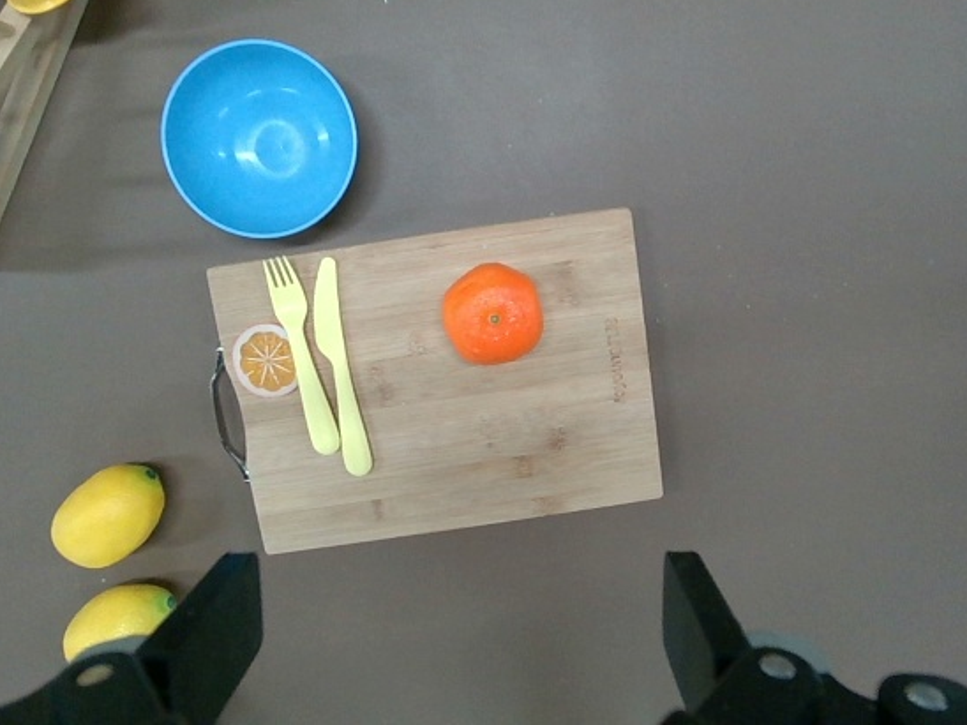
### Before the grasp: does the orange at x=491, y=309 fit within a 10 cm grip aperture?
yes

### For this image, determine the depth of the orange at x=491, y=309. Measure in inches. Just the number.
18.6

